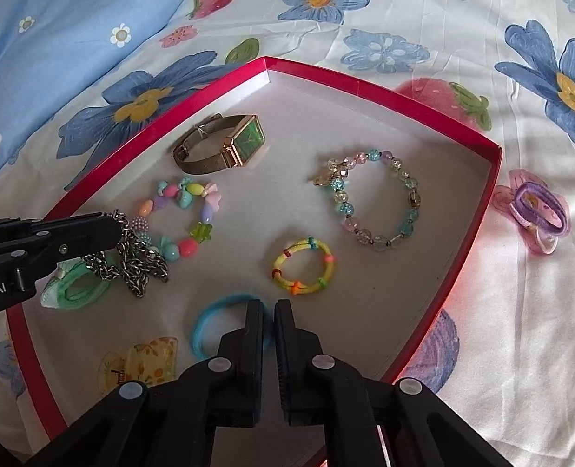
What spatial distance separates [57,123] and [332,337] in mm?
479

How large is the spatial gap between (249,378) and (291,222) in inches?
3.78

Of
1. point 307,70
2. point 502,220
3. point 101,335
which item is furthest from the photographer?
point 307,70

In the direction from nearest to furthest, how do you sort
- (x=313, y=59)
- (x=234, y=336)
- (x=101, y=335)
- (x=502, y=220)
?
1. (x=234, y=336)
2. (x=101, y=335)
3. (x=502, y=220)
4. (x=313, y=59)

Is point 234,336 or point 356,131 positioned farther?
point 356,131

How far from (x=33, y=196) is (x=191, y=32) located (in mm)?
388

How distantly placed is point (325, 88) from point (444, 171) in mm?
116

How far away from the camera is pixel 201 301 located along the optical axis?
138 mm

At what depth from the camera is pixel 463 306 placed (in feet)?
0.405

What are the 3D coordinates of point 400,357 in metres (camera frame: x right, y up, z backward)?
(0.043, -0.046, -0.094)

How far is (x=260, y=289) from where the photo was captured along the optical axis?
138mm

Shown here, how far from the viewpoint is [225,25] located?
15.56 inches

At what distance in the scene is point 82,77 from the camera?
371 millimetres

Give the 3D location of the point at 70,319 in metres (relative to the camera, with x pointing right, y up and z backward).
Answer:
(-0.133, -0.055, -0.134)

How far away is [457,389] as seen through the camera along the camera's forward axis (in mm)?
100

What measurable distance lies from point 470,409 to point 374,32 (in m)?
0.426

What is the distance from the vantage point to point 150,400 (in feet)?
0.204

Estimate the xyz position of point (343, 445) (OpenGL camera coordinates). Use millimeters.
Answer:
(14, -47, -50)

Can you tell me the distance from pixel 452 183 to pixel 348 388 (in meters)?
0.141

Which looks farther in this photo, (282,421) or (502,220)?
(502,220)

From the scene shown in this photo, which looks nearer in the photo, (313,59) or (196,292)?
(196,292)

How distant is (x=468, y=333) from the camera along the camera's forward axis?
115 mm

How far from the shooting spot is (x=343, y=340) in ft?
0.391
